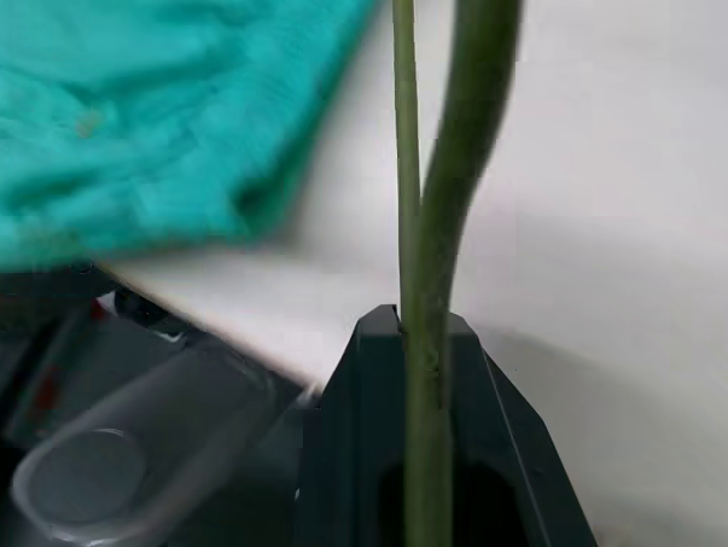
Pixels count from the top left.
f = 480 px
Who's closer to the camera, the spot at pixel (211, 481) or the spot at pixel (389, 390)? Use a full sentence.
Of the spot at pixel (211, 481) and the spot at pixel (389, 390), the shallower in depth is the spot at pixel (389, 390).
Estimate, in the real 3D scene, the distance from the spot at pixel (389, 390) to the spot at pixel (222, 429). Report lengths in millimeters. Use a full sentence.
The Euclidean distance from the spot at pixel (389, 390) to the spot at pixel (222, 429) measures 293 millimeters.
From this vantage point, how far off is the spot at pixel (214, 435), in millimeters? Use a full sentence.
The range from the camera to the spot at pixel (214, 435) is 317 millimeters.
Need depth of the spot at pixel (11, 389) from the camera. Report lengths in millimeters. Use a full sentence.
The range from the camera to the spot at pixel (11, 389) is 869 millimeters.
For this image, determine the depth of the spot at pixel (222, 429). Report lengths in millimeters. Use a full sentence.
From the viewpoint of this photo, the spot at pixel (222, 429) is 324 millimeters away.
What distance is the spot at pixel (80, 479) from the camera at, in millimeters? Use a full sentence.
Along the camera's viewing axis, the spot at pixel (80, 479) is 253 millimeters out.
